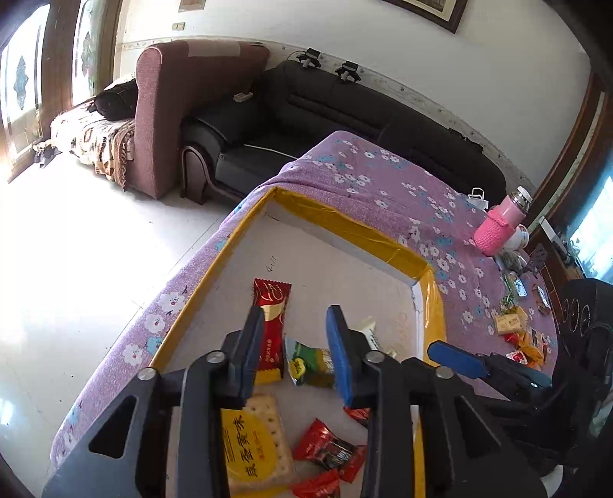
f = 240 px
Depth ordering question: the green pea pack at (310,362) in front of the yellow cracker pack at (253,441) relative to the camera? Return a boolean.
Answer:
False
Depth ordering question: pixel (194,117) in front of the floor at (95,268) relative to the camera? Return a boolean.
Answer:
False
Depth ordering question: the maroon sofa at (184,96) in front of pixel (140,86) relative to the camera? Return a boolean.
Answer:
False
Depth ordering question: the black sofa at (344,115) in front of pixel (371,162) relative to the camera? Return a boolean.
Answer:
False
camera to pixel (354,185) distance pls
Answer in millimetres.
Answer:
394 millimetres.
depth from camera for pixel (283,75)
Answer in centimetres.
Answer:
118.0 centimetres.
